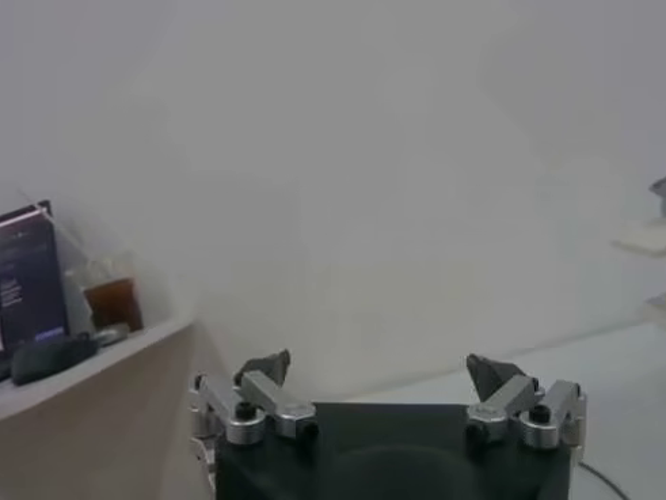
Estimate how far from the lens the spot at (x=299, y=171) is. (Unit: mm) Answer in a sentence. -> The range from the camera to the spot at (x=299, y=171) is 685 mm.
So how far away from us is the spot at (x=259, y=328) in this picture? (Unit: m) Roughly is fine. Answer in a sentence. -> The camera sees the spot at (x=259, y=328) at a depth of 0.72 m.
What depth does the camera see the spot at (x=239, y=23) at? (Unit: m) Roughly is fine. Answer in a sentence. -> The z-distance from the camera to the spot at (x=239, y=23) is 0.68 m.
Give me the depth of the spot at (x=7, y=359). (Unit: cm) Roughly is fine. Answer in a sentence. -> Looking through the camera, the spot at (x=7, y=359) is about 75 cm away.
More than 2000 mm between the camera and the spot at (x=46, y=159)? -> No.
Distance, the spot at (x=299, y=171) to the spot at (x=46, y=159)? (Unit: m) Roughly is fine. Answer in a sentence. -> Measured point to point, the spot at (x=299, y=171) and the spot at (x=46, y=159) are 0.44 m apart.
